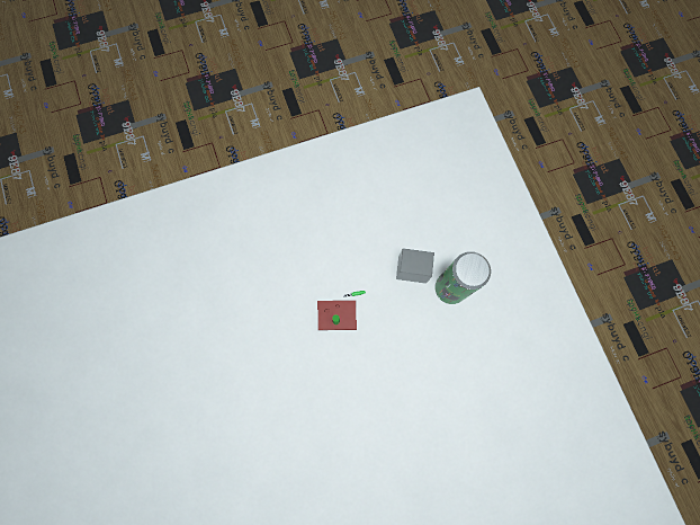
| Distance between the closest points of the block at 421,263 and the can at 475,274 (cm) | 1.4 |
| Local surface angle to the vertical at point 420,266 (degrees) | 90 |
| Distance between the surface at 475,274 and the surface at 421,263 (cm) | 10.6 |
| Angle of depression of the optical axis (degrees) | 76 |
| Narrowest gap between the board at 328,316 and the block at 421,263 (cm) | 7.4 |
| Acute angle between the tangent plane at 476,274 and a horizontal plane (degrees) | 0 |
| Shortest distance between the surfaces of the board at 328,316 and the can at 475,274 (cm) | 12.9 |
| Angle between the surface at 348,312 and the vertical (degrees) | 90 |
